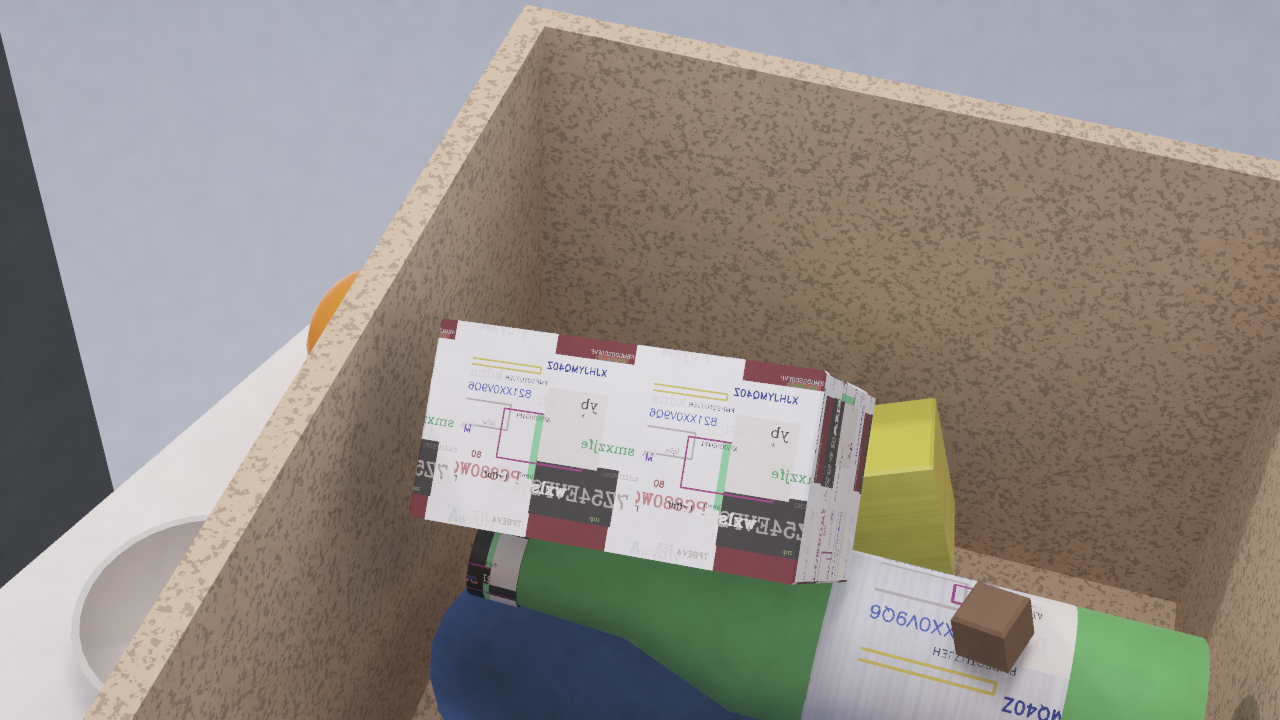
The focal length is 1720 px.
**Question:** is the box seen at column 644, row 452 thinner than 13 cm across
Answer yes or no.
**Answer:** yes

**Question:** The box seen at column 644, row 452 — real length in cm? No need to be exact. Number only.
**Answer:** 13

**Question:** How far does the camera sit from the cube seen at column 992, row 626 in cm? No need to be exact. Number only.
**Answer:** 50

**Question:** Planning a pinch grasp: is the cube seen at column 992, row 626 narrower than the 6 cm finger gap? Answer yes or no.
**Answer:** yes

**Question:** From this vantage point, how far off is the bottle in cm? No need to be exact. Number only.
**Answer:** 53

